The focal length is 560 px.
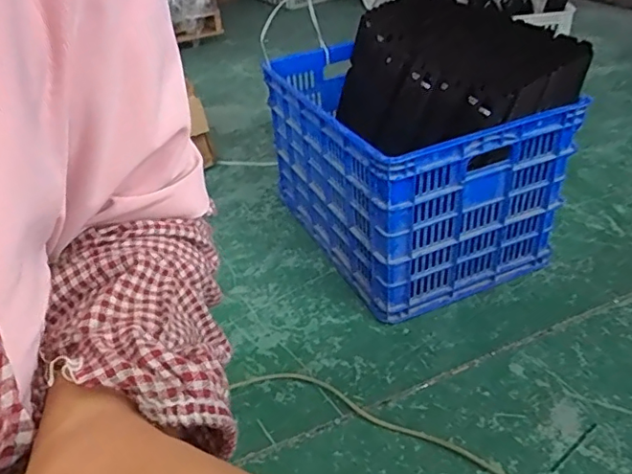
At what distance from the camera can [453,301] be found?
1.194 m

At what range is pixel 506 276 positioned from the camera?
121.1 centimetres

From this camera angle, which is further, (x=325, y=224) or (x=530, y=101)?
(x=325, y=224)

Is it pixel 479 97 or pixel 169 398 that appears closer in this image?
pixel 169 398

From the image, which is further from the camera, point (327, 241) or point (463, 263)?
point (327, 241)

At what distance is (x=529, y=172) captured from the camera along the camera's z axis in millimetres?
1076

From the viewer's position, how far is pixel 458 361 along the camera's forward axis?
1.073 metres

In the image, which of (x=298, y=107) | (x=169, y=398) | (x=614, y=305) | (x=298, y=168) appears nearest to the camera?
(x=169, y=398)

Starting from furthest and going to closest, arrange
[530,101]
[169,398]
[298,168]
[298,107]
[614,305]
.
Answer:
1. [298,168]
2. [298,107]
3. [614,305]
4. [530,101]
5. [169,398]

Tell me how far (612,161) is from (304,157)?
30.73 inches

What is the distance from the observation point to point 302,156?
135.5 cm

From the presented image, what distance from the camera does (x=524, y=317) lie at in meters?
1.137

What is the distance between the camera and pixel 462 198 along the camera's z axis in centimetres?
106.6

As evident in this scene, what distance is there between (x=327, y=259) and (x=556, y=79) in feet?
2.139

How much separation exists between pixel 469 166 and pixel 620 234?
1.531ft

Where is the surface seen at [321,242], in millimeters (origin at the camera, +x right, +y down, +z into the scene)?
(12, 15, 1408)

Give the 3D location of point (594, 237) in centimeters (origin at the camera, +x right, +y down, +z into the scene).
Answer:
(61.5, 0.2, 127.6)

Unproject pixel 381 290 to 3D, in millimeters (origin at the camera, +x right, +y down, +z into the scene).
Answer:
(135, 111, 1165)

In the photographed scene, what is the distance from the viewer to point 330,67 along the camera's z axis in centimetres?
144.0

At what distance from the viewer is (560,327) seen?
3.594ft

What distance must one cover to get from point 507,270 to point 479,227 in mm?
153

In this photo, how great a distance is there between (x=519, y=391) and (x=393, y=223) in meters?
0.364
